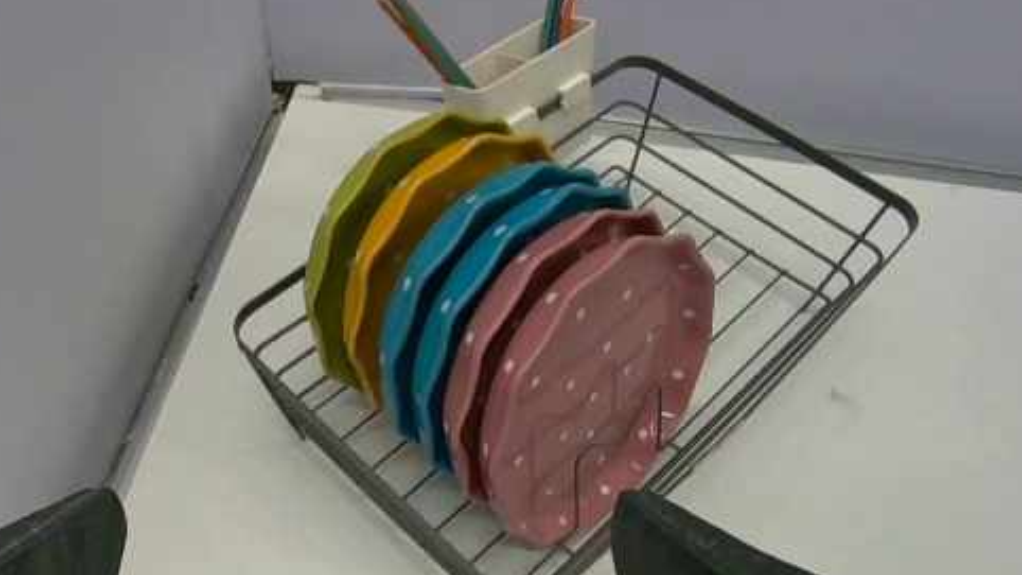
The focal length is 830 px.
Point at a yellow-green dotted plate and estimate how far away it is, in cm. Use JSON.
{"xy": [391, 160], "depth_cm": 46.0}
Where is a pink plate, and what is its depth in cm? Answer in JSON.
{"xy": [607, 355], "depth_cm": 45.3}
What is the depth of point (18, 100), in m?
0.437
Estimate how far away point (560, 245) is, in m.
0.416
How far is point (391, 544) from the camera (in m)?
0.531
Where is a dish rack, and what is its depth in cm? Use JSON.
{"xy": [796, 232], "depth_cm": 68.0}
